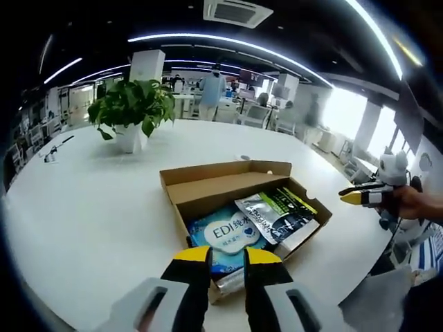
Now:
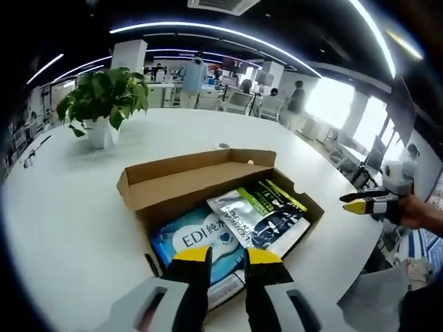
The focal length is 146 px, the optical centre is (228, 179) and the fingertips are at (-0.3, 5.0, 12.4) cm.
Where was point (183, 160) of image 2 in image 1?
[211, 167]
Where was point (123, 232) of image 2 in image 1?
[155, 226]
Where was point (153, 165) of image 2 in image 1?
[185, 170]
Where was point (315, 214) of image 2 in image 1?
[324, 216]
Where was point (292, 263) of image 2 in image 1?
[301, 260]
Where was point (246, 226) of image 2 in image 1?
[266, 222]
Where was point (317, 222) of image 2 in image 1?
[326, 223]
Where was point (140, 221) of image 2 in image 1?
[179, 214]
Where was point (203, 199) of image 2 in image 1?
[231, 200]
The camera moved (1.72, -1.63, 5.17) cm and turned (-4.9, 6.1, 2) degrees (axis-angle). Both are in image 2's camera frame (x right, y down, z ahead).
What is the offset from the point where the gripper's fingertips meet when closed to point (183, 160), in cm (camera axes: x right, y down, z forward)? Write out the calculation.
Same point in image 1: (211, 167)
Lens distortion: too large to triangulate
Depth by eye ≈ 34.6 cm
Right of the camera ≈ -11.2 cm
Down from the camera ≈ -4.9 cm
From the fingertips = (right, down, depth) − fingertips = (-11.2, -4.9, 34.6) − (-0.3, 5.0, 12.4) = (-10.9, -9.9, 22.2) cm
Would the fingertips close on that exact spot? no
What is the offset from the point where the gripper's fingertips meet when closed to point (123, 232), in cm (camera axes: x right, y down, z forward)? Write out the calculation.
Same point in image 1: (155, 226)
Lens distortion: too large to triangulate
Depth by eye ≈ 20.9 cm
Right of the camera ≈ -19.7 cm
Down from the camera ≈ 9.8 cm
From the fingertips = (right, down, depth) − fingertips = (-19.7, 9.8, 20.9) − (-0.3, 5.0, 12.4) = (-19.4, 4.8, 8.5) cm
Would the fingertips close on that exact spot? no
